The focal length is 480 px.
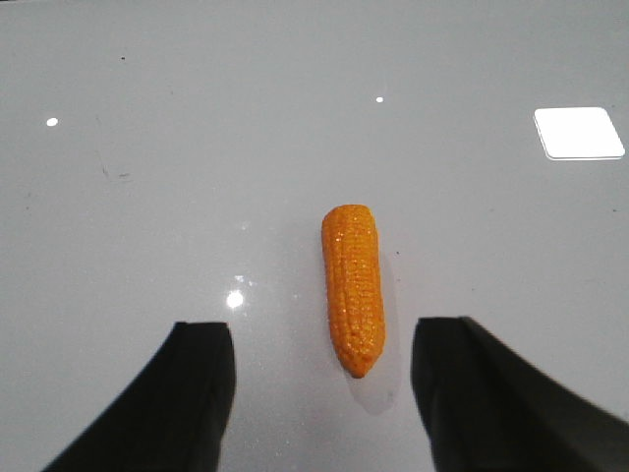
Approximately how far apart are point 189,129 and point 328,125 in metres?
0.149

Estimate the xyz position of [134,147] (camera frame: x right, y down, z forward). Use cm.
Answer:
(-18.4, -8.0, 50.5)

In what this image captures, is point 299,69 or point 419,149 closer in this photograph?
point 419,149

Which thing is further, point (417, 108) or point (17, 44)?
point (17, 44)

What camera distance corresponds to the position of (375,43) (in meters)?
0.598

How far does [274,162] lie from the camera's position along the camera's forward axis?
0.477 m

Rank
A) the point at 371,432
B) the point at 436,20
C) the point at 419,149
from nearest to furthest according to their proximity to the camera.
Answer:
the point at 371,432 → the point at 419,149 → the point at 436,20

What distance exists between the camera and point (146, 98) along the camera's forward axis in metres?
0.559

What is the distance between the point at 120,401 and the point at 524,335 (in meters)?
0.323

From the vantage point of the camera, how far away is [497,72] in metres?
0.542

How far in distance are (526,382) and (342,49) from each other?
1.850 ft

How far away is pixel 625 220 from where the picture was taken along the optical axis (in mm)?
402

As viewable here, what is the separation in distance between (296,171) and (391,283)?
152 mm

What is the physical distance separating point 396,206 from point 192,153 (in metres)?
0.214

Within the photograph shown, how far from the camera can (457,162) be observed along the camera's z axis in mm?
458

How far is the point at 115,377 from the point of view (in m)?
0.348

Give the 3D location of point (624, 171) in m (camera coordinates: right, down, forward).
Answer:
(0.280, -0.047, 0.436)

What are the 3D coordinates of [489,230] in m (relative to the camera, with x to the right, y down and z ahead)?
(0.149, 0.005, 0.406)

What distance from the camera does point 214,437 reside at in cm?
9.5

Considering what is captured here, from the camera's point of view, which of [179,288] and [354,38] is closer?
[179,288]

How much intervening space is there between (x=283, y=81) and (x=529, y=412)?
0.526 metres

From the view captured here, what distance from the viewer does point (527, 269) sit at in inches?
14.93

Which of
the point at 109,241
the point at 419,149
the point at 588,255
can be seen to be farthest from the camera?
the point at 419,149
